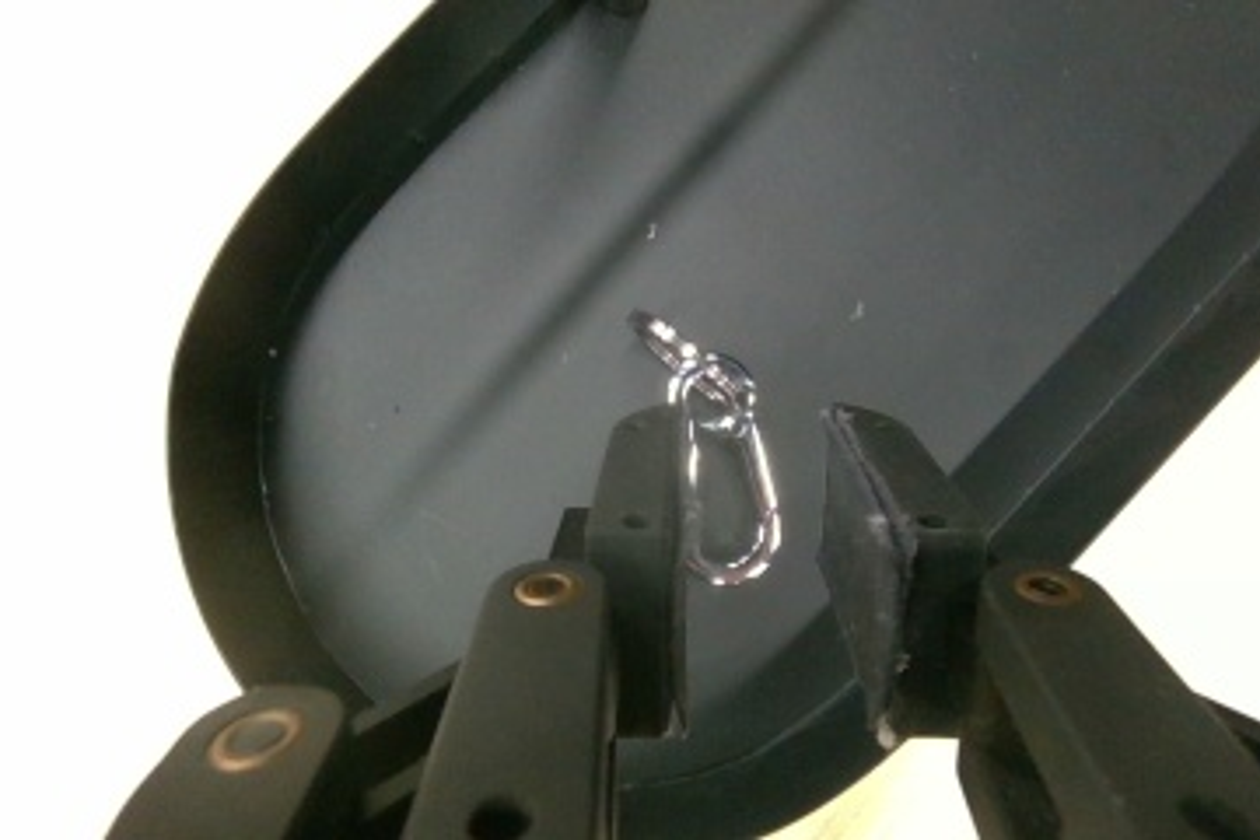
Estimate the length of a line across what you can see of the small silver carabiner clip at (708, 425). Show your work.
Physical size ≈ 5.2 cm
Edge pixels: (689, 343), (744, 578)
Size in pixels = √((744 - 689)² + (578 - 343)²) = 241 px
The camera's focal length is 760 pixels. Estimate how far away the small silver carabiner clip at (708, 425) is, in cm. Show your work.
Distance = focal length × physical size / size in pixels = 760 × 5.2 / 241 = 16.4 cm
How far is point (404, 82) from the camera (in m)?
0.15
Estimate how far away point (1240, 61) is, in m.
0.17
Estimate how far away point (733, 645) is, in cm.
16.5
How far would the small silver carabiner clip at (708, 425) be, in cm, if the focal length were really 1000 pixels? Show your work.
Distance = focal length × physical size / size in pixels = 1000 × 5.2 / 241 = 21.6 cm
